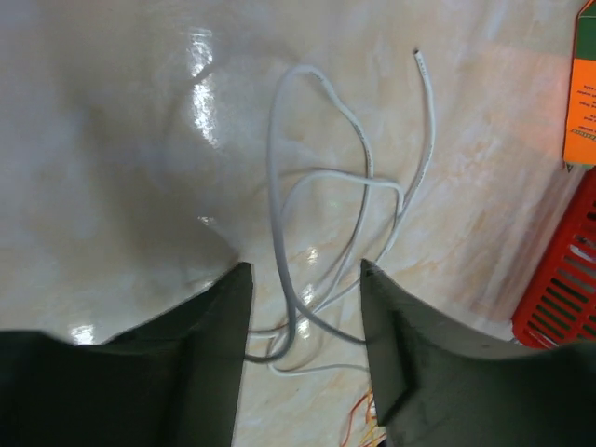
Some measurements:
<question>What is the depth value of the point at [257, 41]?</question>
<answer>Depth: 11.4 cm.</answer>
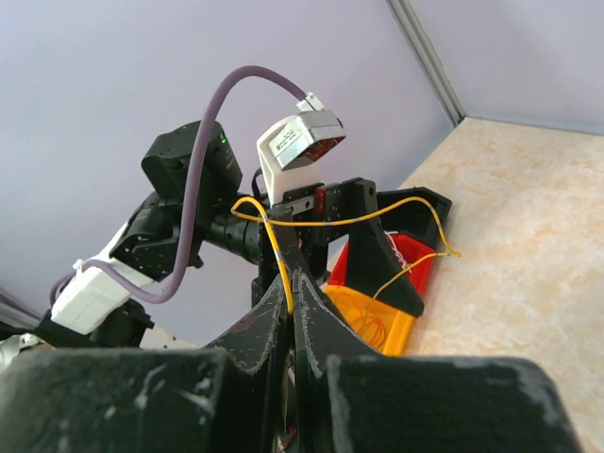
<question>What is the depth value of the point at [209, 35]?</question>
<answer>Depth: 69.2 cm.</answer>
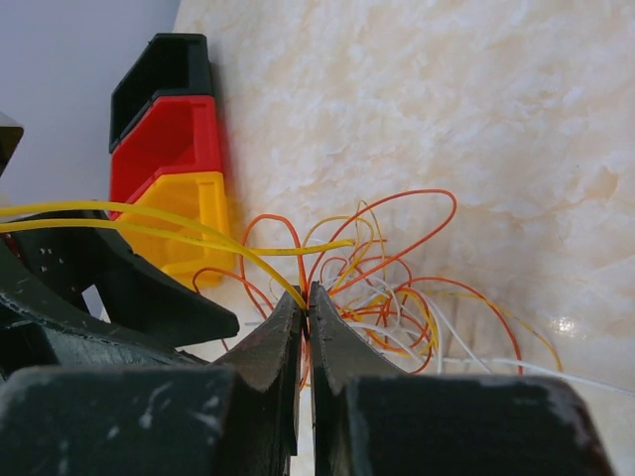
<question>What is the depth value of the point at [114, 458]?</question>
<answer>Depth: 2.9 cm.</answer>
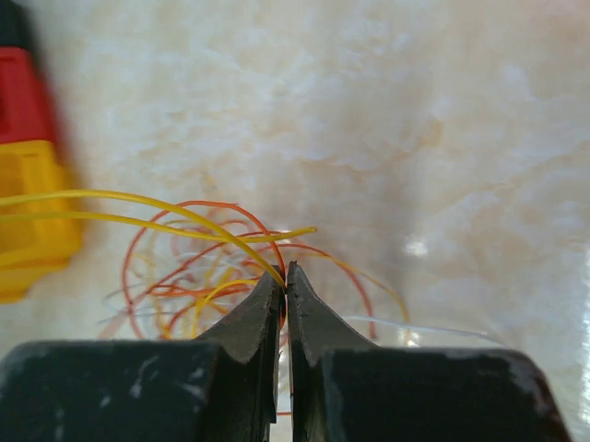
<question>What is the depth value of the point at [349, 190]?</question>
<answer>Depth: 24.4 cm.</answer>
